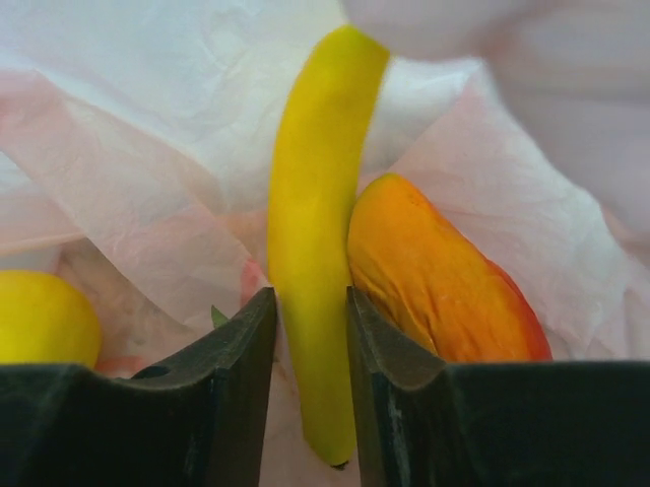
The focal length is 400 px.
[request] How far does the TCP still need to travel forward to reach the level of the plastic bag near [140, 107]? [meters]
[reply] 0.116
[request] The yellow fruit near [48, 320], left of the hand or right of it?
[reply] left
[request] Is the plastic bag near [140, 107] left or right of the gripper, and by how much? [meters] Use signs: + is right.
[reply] -0.095
